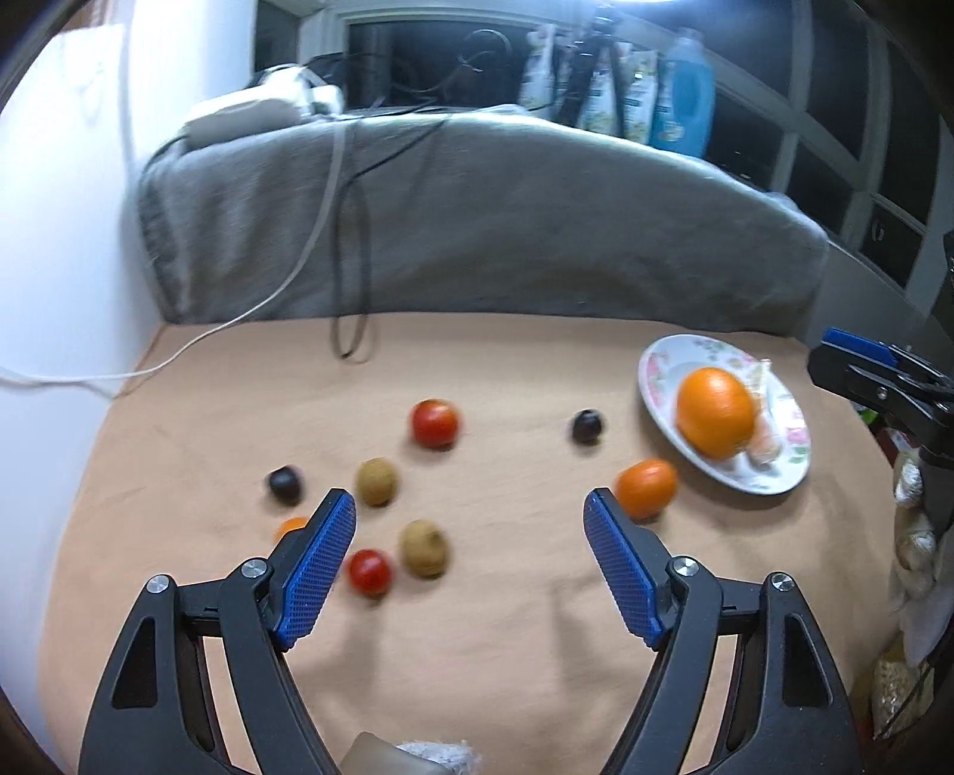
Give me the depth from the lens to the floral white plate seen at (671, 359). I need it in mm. It's 298 millimeters away.
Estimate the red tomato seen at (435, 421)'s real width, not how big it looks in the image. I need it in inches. I'd put it at 1.2 inches.
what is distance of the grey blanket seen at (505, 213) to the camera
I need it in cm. The depth is 28.7 centimeters.
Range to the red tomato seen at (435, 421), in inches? Depth: 9.0 inches.
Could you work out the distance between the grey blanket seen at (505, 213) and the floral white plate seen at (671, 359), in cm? Looks like 19.6 centimeters.
